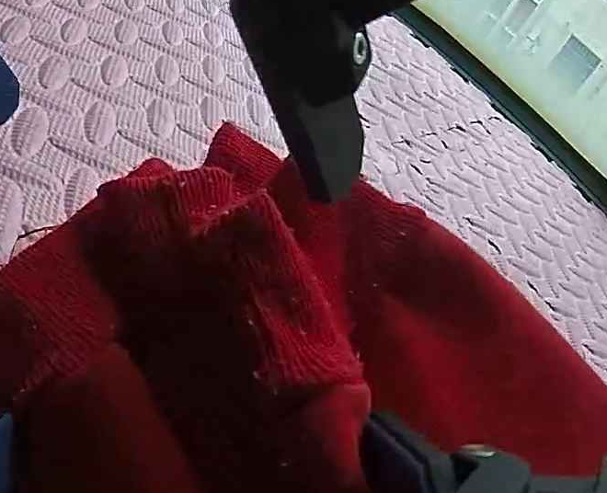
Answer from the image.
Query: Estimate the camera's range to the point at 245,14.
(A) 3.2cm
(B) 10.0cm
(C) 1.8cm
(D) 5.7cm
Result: B
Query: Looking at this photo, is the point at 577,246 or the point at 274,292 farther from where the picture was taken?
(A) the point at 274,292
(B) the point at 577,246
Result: B
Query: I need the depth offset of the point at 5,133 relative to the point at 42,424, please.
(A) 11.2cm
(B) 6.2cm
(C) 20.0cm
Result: A
